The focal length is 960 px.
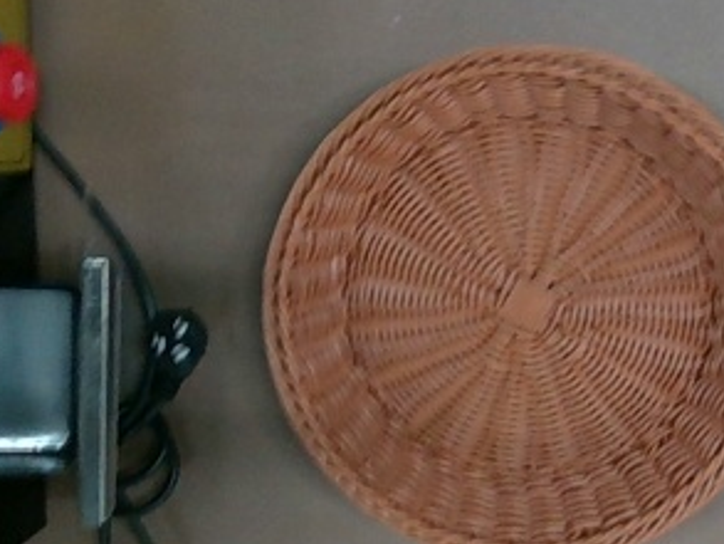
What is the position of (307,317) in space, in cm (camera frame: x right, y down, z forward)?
(-2.9, 2.7, 55.9)

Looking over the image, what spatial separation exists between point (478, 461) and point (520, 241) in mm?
136

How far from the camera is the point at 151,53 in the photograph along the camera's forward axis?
23.43 inches

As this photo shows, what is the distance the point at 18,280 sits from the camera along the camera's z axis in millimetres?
599

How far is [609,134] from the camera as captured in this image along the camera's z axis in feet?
1.74

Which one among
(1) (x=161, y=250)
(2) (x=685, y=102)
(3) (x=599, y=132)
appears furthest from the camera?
(1) (x=161, y=250)

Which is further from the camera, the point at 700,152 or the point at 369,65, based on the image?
the point at 369,65

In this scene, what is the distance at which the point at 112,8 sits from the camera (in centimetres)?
59.6

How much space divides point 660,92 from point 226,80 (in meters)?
0.25

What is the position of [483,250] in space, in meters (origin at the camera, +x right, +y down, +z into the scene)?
(0.071, -0.012, 0.556)

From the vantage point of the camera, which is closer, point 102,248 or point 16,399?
point 16,399

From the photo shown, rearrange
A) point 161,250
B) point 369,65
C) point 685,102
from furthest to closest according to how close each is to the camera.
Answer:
point 161,250, point 369,65, point 685,102

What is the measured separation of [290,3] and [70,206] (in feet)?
0.60

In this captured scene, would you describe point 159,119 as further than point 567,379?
Yes

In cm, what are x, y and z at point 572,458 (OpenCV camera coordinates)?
(12.6, 11.2, 56.2)

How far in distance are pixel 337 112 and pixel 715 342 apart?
25.9cm

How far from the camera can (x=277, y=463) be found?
61.5 centimetres

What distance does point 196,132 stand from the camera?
596 mm

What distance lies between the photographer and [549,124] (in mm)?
547

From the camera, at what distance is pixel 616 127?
1.722ft

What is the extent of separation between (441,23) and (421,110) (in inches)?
2.40

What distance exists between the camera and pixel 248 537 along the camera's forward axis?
2.056ft

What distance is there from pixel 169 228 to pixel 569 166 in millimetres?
245
